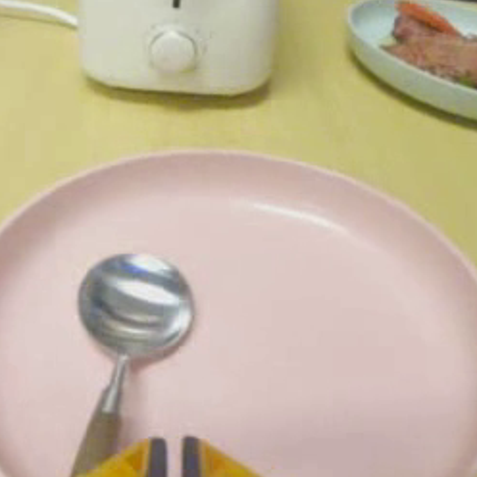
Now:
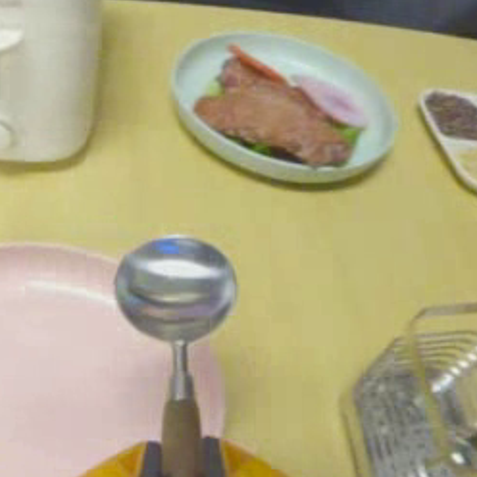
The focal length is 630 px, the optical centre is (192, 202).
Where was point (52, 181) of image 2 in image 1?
[233, 118]
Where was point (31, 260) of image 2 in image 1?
[230, 176]
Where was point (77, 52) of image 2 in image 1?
out of view
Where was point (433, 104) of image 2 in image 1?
out of view
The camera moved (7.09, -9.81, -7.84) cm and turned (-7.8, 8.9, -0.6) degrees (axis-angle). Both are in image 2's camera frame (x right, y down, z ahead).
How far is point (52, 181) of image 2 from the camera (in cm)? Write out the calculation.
In image 1: (233, 118)
Lens distortion: too large to triangulate
Depth by eye: about 46.8 cm
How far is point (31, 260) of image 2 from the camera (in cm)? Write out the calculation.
In image 1: (230, 176)
Lens distortion: too large to triangulate
Depth by eye: about 38.2 cm
